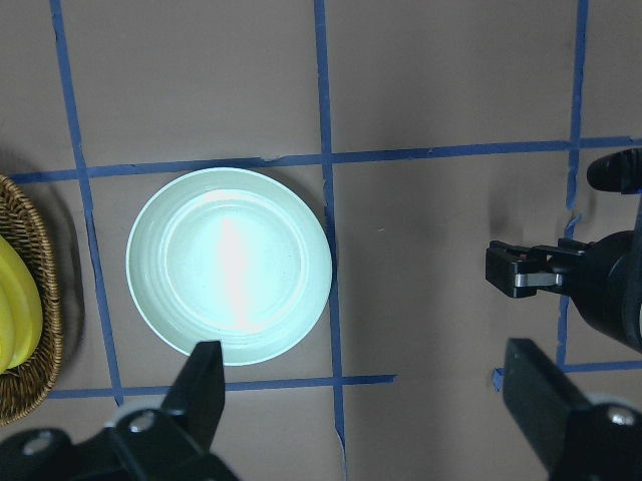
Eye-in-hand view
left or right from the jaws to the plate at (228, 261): left
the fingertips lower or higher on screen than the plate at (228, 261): lower
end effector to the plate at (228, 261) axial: 30.4 cm
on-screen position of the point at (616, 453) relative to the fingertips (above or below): below
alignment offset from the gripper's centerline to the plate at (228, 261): left 11.9 cm, then down 4.7 cm
